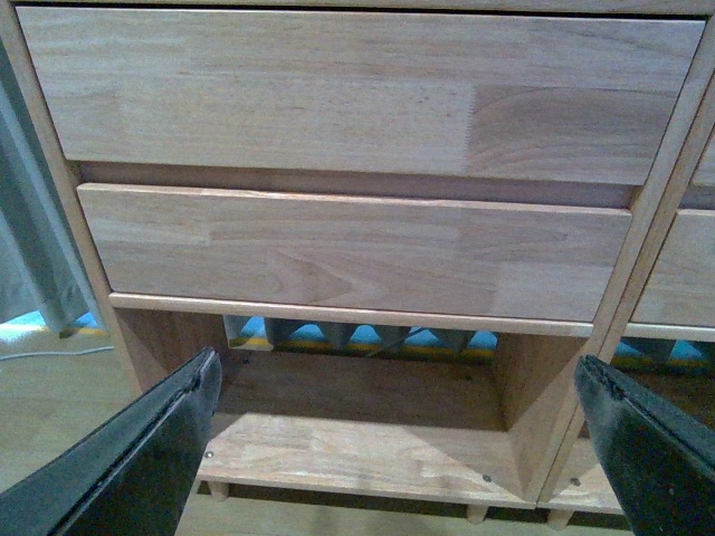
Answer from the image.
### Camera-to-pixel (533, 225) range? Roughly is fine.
42 centimetres

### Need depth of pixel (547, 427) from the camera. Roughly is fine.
61 centimetres

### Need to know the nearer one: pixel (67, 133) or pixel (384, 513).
Pixel (67, 133)

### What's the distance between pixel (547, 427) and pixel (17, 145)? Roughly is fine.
105 centimetres

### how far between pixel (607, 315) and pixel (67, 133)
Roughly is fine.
57 centimetres

